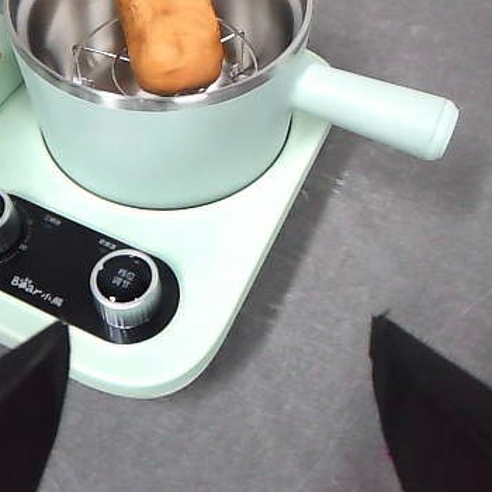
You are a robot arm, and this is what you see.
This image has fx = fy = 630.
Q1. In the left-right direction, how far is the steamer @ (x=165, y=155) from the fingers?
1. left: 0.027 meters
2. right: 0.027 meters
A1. 1

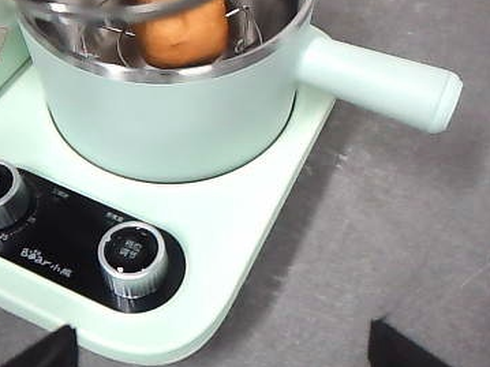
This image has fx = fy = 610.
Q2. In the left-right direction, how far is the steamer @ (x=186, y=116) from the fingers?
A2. Left: 0.018 meters.

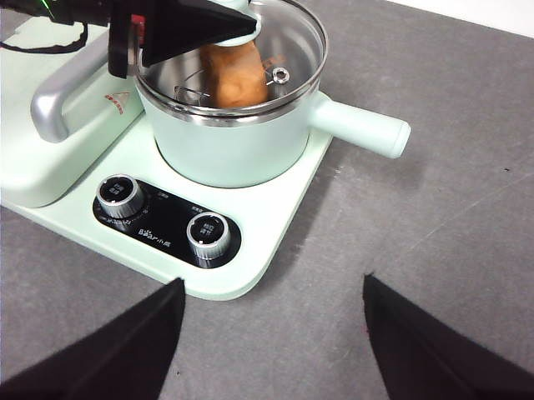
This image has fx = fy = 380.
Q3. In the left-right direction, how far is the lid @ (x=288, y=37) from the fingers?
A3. Right: 0.012 meters.

